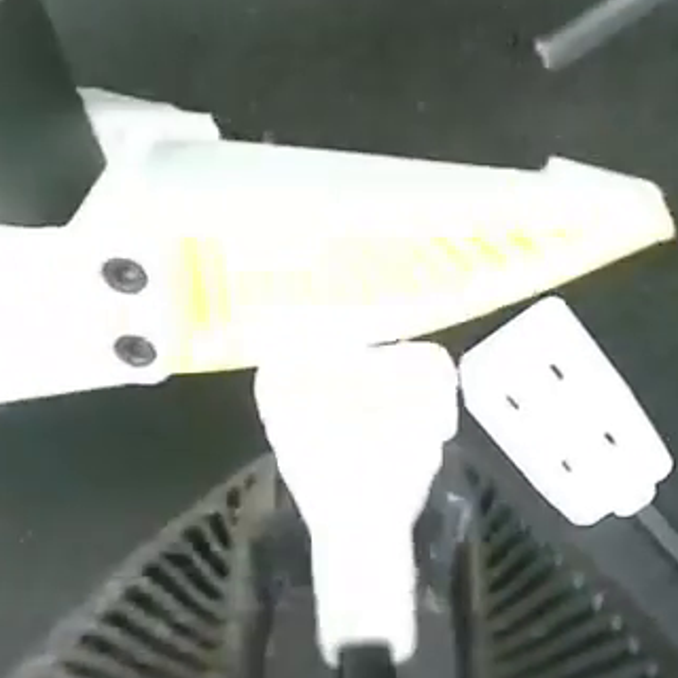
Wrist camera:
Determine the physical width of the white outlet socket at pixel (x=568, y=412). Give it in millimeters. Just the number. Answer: 31
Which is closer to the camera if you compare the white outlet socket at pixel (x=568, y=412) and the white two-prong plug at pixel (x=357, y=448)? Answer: white two-prong plug
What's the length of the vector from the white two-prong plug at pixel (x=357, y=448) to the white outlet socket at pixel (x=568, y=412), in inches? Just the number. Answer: 4.3
